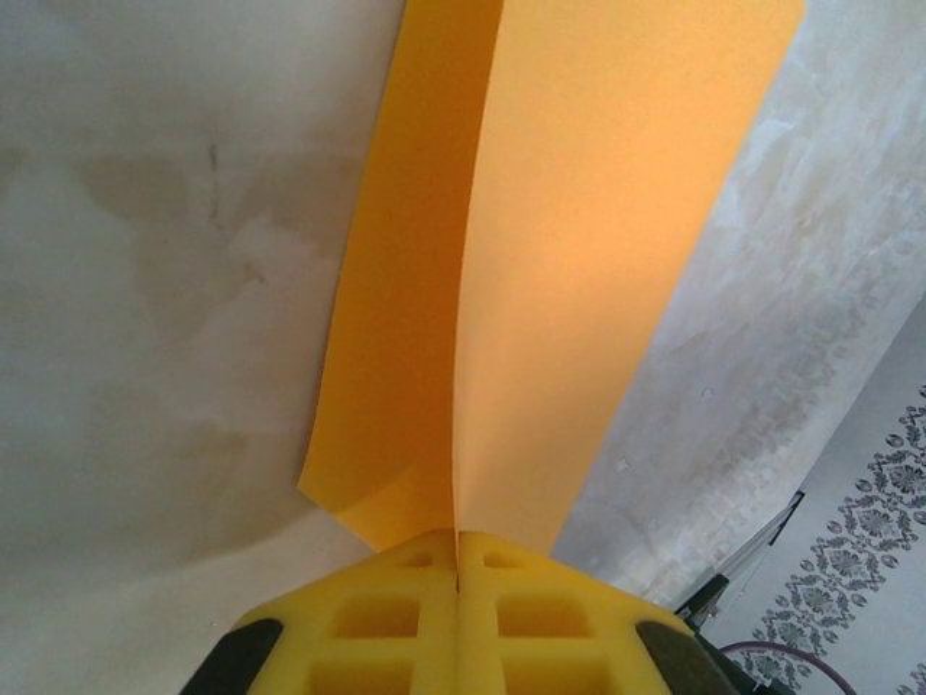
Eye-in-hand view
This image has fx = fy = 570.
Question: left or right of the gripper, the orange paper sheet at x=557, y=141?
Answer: right

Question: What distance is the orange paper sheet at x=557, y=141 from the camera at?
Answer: 9.1 cm

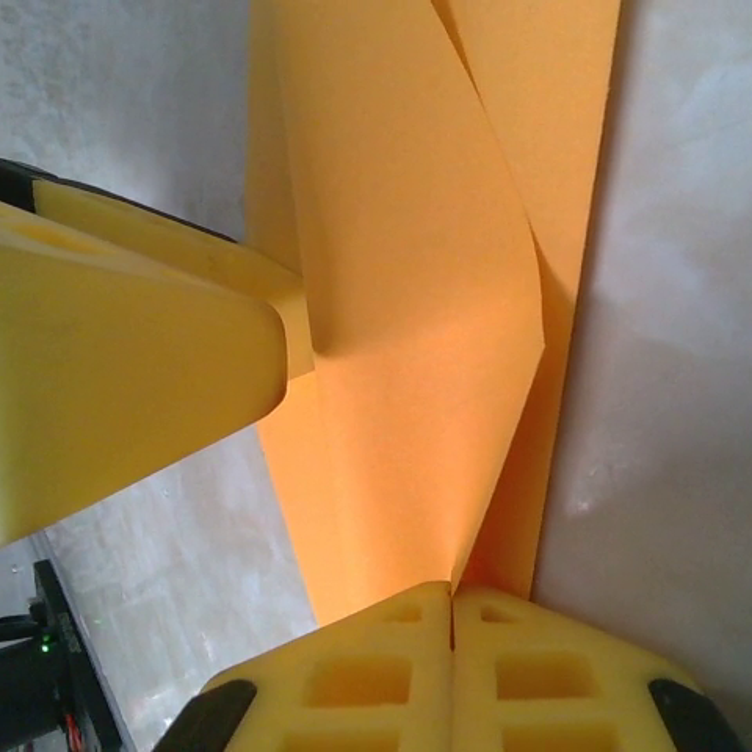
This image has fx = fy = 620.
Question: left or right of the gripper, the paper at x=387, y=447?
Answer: left

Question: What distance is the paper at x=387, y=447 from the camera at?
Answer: 10.4 cm

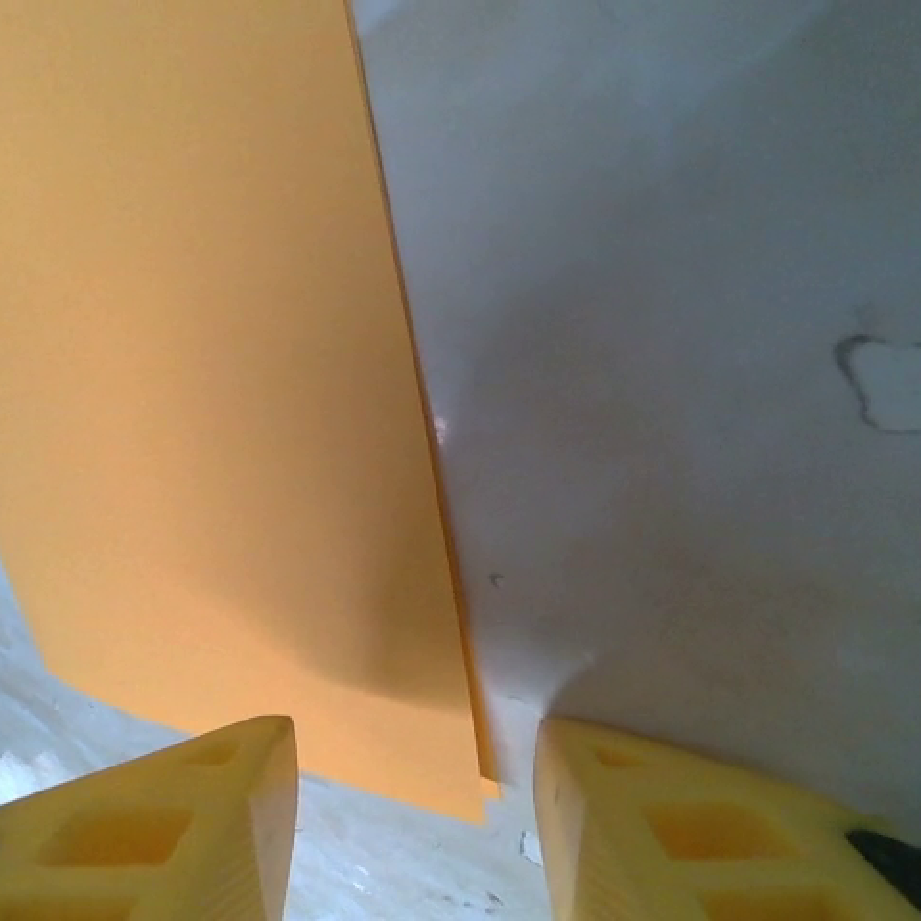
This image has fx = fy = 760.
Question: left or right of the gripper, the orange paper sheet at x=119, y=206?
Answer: left

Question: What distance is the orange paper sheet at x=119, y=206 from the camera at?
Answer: 8.7 cm

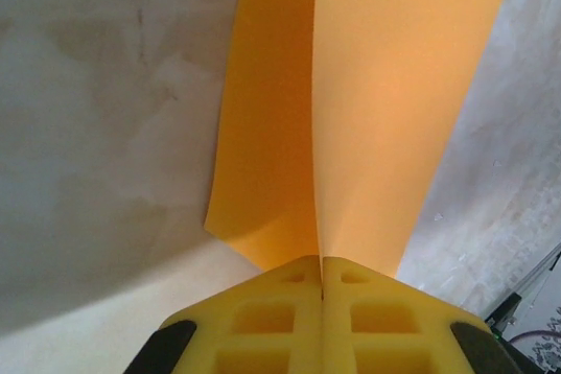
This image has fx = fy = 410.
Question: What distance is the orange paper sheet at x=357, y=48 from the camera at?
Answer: 9.8 cm

